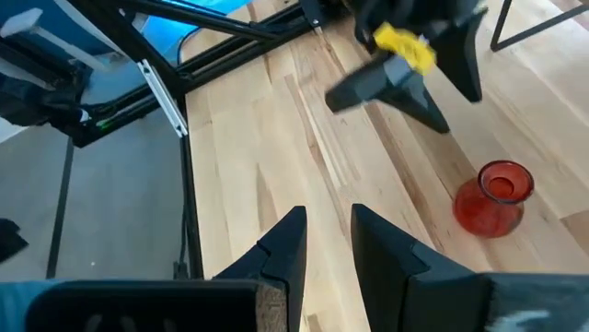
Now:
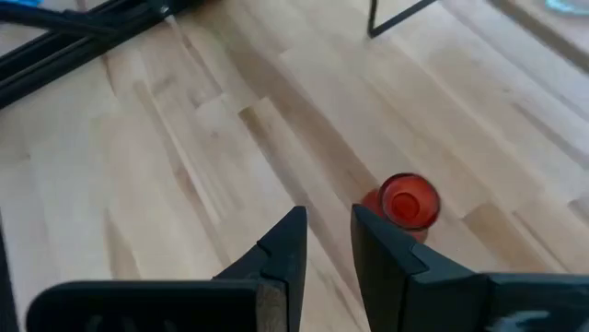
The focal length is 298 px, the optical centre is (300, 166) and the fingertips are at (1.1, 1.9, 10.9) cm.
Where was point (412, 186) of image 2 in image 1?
[507, 171]
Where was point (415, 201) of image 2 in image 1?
[510, 183]
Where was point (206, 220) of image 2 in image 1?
[330, 184]
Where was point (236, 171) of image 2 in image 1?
[358, 151]
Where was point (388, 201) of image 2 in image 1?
[486, 183]
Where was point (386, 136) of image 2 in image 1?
[493, 138]
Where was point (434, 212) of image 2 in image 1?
[527, 191]
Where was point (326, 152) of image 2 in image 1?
[435, 145]
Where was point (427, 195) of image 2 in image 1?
[521, 179]
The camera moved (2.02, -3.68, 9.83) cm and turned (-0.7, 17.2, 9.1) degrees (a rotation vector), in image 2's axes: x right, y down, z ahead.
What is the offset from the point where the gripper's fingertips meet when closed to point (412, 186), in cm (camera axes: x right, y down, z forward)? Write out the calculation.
In image 1: (507, 171)
Lens distortion: small
With the camera's turn undone = (507, 171) rotated by (0.7, -17.2, -9.1) degrees = (393, 145)
Shift in y = 145 - 186 = -41 px
Pixels from centre = 145 - 166 = -21 px
Depth = (focal length · move down - pixels from centre · move ahead) / shift = (298 · (-3.68) - (-21) · 9.83) / (-41) = (-1096.64 - (-206.43)) / (-41) = -890.21 / (-41) = 21.7 cm
Right of the camera = (x - centre x) · depth / focal length = (412 - 300) · 21.7 / 298 = 8.2 cm
Down from the camera = (y - centre y) · depth / focal length = (186 - 166) · 21.7 / 298 = 1.5 cm
Offset = (right, down, depth) - fingertips = (8.2, 1.5, 21.7) - (1.1, 1.9, 10.9) = (7.1, -0.4, 10.8) cm
Would closing now pinch that exact spot? no
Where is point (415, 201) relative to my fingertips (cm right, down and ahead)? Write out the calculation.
In image 1: (510, 183)
Lens distortion: small
With the camera's turn undone = (510, 183) rotated by (0.7, -17.2, -9.1) degrees = (397, 155)
Shift in y = 155 - 201 = -46 px
Pixels from centre = 155 - 166 = -11 px
Depth = (focal length · move down - pixels from centre · move ahead) / shift = (298 · (-3.68) - (-11) · 9.83) / (-46) = (-1096.64 - (-108.13)) / (-46) = -988.51 / (-46) = 21.5 cm
Right of the camera = (x - centre x) · depth / focal length = (415 - 300) · 21.5 / 298 = 8.3 cm
Down from the camera = (y - centre y) · depth / focal length = (201 - 166) · 21.5 / 298 = 2.5 cm
Offset = (right, down, depth) - fingertips = (8.3, 2.5, 21.5) - (1.1, 1.9, 10.9) = (7.2, 0.6, 10.6) cm
Would closing now pinch that exact spot? no
